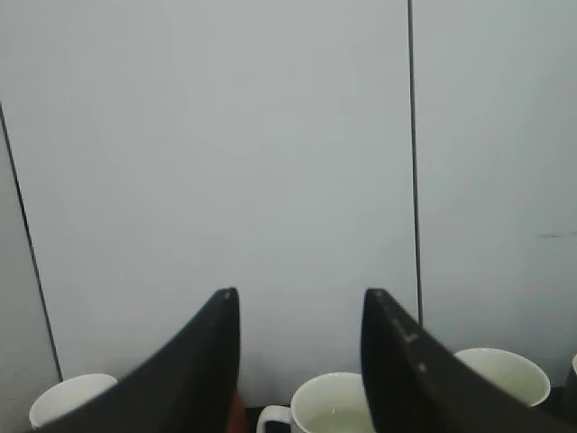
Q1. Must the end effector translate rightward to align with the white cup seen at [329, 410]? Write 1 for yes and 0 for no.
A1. 1

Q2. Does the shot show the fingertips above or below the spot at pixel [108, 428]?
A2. Above.

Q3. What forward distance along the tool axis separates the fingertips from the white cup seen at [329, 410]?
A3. 7.9 inches.

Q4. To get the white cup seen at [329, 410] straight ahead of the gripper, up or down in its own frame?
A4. Down.

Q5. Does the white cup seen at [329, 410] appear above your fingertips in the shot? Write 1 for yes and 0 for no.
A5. 0.

